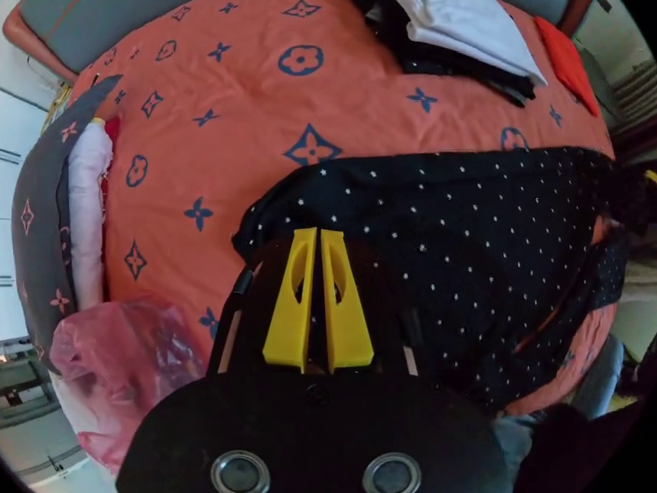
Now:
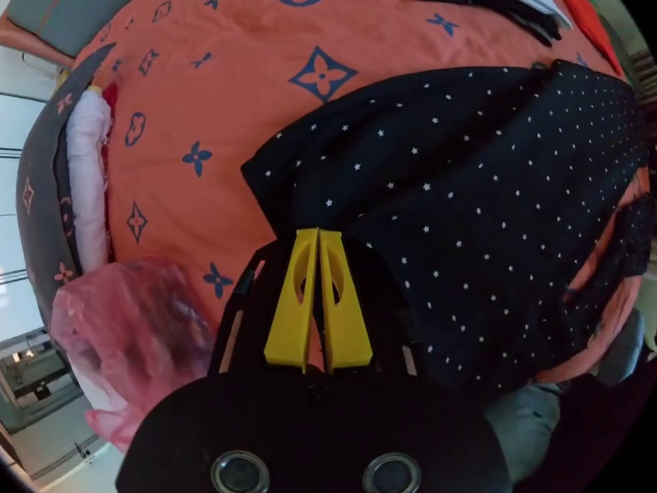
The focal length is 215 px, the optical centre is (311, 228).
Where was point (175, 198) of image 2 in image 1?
[176, 247]
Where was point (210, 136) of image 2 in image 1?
[212, 195]
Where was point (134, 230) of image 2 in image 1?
[133, 268]
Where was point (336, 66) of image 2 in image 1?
[324, 144]
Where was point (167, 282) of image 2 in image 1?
[167, 323]
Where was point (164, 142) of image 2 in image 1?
[166, 191]
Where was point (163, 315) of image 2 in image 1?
[164, 353]
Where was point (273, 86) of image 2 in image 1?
[269, 157]
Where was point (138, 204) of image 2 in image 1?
[137, 244]
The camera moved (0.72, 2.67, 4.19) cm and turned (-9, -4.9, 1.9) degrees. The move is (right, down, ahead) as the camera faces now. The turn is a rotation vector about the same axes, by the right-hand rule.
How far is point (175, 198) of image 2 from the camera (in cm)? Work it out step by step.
In image 1: (176, 247)
Lens distortion: too large to triangulate
Depth ≈ 24.2 cm
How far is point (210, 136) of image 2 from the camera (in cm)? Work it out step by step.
In image 1: (212, 195)
Lens distortion: too large to triangulate
Depth ≈ 22.0 cm
